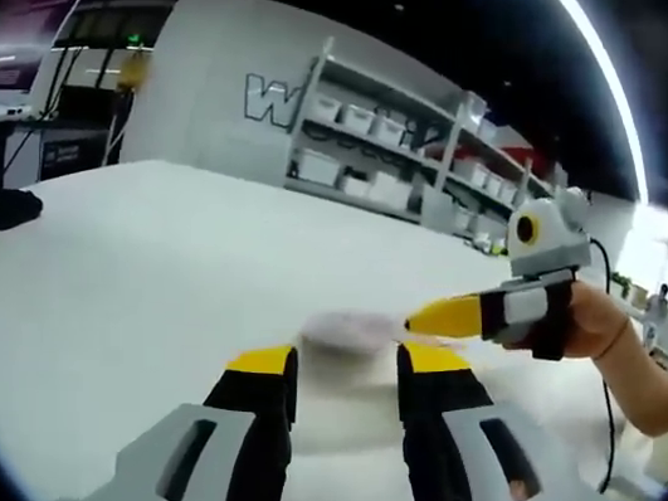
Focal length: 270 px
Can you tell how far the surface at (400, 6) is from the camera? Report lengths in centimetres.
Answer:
178.7 centimetres
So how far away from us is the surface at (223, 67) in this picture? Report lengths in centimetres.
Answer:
208.6 centimetres
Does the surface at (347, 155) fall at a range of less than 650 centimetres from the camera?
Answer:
yes
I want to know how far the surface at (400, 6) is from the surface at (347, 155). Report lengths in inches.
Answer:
72.4 inches
